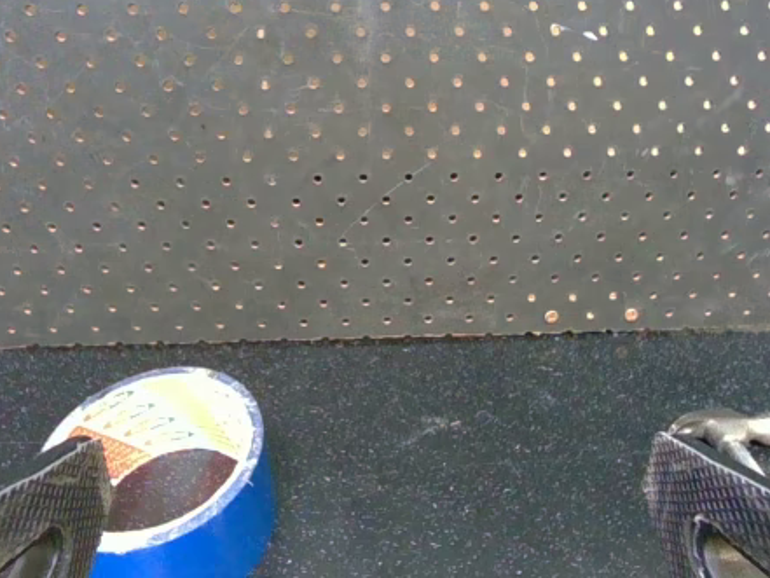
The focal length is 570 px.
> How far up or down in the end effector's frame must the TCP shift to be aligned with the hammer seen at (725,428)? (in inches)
down 5.1
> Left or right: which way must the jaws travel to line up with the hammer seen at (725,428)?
right
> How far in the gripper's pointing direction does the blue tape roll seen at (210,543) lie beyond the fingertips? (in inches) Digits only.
2.5
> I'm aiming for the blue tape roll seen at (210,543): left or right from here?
left
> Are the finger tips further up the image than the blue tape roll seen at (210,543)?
yes
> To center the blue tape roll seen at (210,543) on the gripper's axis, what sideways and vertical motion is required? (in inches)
left 2.5 / down 4.5
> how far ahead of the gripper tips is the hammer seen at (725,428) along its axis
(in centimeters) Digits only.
14.1
